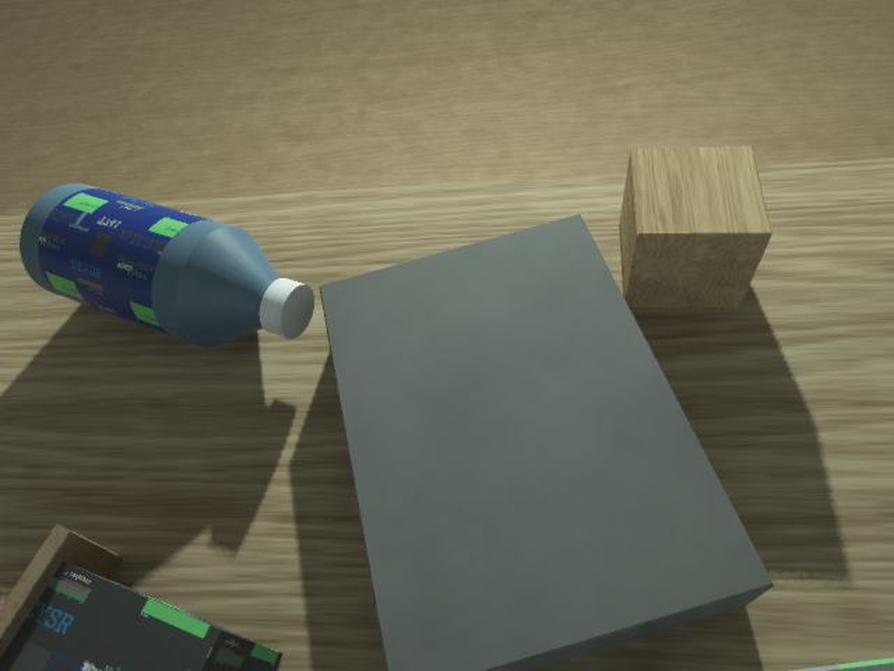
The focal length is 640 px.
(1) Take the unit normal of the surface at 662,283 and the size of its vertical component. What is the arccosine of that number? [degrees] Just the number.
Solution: 90
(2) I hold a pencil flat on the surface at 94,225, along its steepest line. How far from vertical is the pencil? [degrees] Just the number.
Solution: 81
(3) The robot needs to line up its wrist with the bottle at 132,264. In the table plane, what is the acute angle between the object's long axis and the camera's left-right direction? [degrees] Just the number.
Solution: 24
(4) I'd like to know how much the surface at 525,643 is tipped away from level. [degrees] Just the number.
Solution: 0
